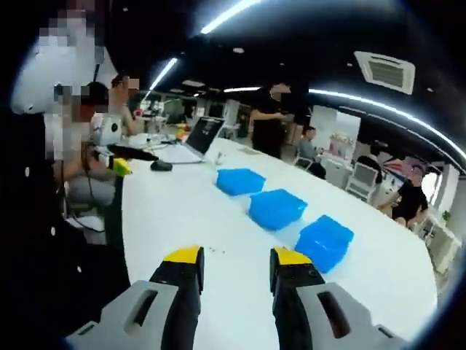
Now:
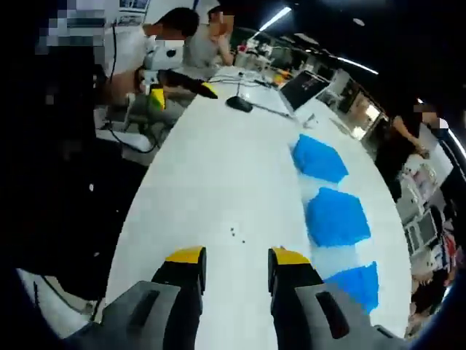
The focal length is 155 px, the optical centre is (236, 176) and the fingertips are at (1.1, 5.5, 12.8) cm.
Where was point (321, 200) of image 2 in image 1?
[255, 203]
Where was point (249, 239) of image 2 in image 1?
[228, 249]
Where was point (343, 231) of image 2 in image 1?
[282, 212]
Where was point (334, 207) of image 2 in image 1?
[268, 203]
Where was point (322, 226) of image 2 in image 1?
[266, 217]
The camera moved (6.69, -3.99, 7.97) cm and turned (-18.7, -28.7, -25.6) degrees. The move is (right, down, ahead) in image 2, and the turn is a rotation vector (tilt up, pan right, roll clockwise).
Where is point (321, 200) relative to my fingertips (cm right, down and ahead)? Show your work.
In image 1: (255, 203)
Lens distortion: too large to triangulate
Depth ≈ 27.9 cm
Right of the camera ≈ 17.4 cm
Down from the camera ≈ 4.9 cm
Offset = (right, down, depth) - fingertips = (17.4, 4.9, 27.9) - (1.1, 5.5, 12.8) = (16.3, -0.6, 15.1) cm
Between the fingers? no
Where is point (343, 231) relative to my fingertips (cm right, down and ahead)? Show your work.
In image 1: (282, 212)
Lens distortion: too large to triangulate
Depth ≈ 24.0 cm
Right of the camera ≈ 21.5 cm
Down from the camera ≈ 11.1 cm
Offset = (right, down, depth) - fingertips = (21.5, 11.1, 24.0) - (1.1, 5.5, 12.8) = (20.4, 5.6, 11.2) cm
Between the fingers? no
